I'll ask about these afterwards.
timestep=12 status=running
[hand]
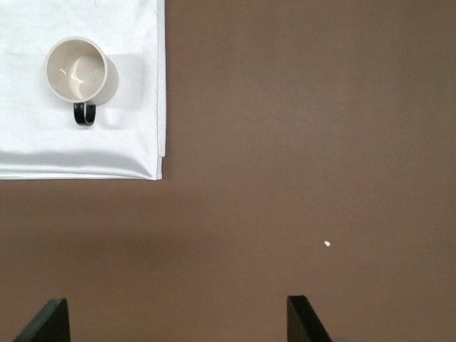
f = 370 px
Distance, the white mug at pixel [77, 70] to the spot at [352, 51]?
About 0.456 m
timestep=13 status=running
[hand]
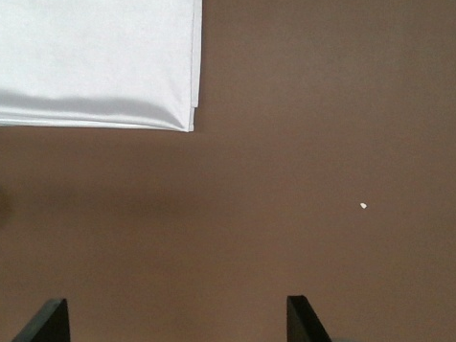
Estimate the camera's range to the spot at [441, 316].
About 0.643 m
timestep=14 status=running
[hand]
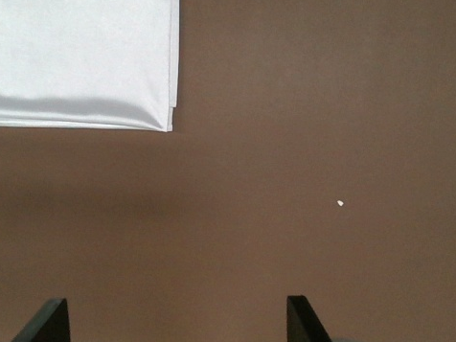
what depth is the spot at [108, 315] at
About 0.639 m
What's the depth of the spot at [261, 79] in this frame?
About 0.579 m
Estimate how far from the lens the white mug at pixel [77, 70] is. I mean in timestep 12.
About 0.602 m
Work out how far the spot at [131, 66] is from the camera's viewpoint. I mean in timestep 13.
About 0.568 m
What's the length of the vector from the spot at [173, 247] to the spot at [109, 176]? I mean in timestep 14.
About 0.161 m
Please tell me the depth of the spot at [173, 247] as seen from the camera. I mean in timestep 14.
About 0.622 m
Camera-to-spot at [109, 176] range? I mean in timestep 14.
About 0.596 m
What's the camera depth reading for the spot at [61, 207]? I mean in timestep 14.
About 0.602 m
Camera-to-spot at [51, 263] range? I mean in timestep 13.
About 0.632 m
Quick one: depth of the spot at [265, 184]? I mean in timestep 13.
About 0.605 m
